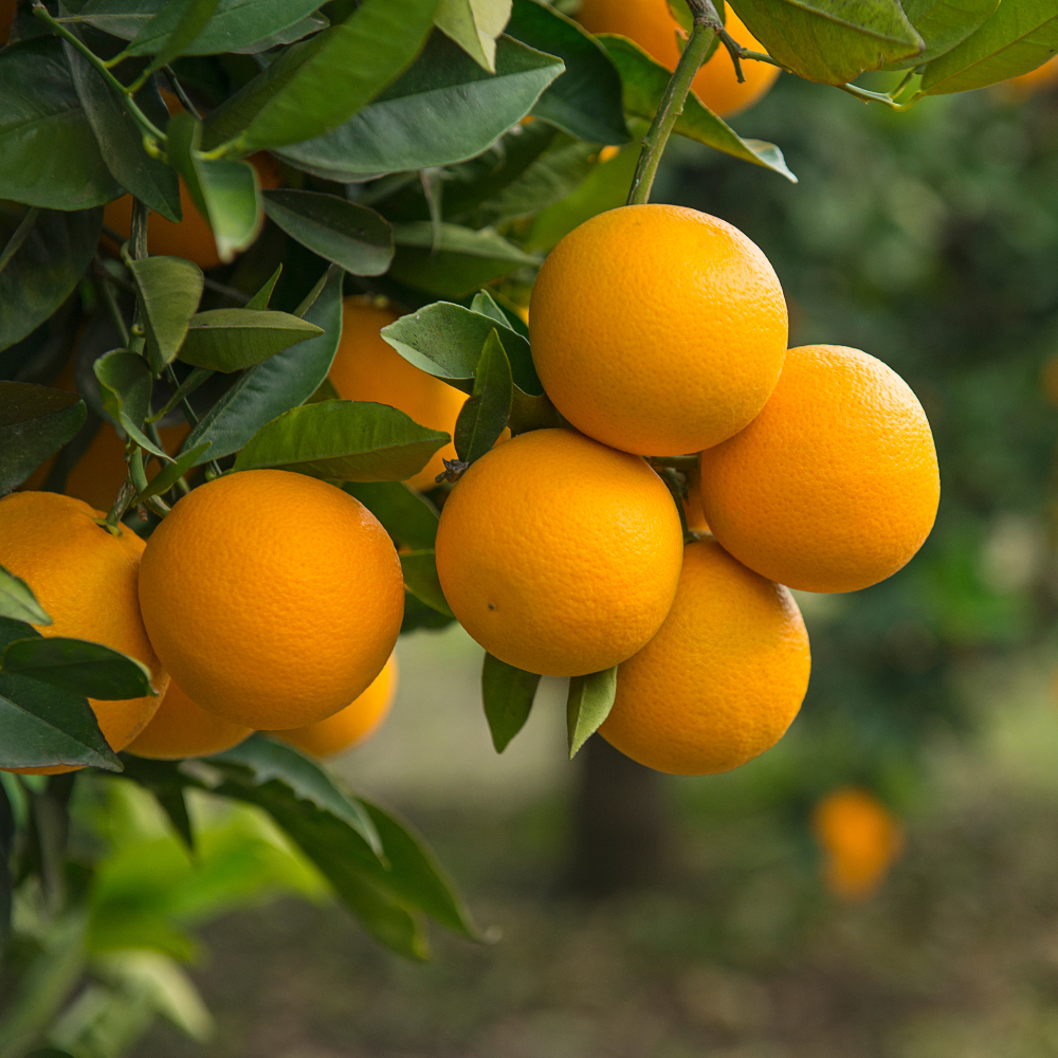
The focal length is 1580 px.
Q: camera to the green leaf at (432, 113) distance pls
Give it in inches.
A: 18.2
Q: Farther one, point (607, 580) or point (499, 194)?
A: point (499, 194)
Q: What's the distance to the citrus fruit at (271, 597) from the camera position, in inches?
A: 18.0
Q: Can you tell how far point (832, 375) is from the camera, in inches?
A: 19.0
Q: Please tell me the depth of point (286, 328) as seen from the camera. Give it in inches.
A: 17.6
